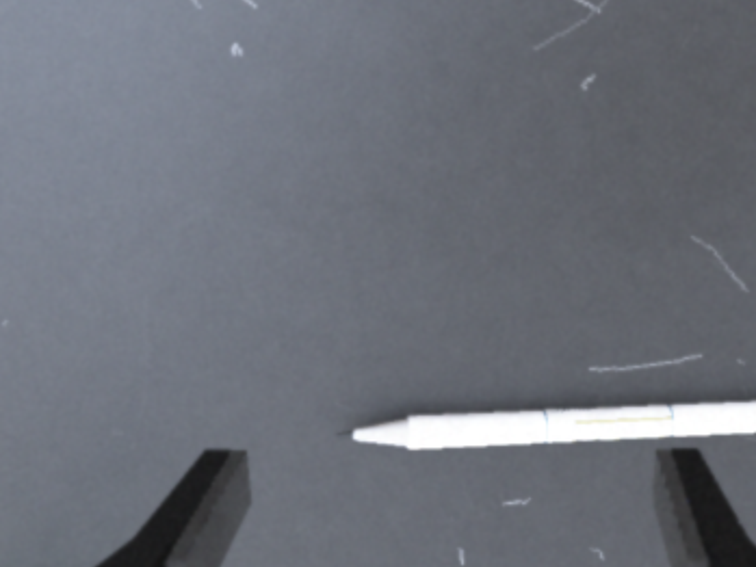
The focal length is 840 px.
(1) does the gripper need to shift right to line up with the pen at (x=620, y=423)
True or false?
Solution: True
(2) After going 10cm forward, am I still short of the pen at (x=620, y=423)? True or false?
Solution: False
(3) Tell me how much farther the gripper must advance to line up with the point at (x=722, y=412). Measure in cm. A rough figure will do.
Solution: 8cm
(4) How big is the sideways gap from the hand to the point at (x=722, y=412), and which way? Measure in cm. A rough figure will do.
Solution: Right: 6cm
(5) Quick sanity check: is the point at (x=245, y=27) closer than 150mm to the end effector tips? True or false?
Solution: True
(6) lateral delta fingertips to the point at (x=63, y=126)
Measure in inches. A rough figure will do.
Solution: Left: 3in
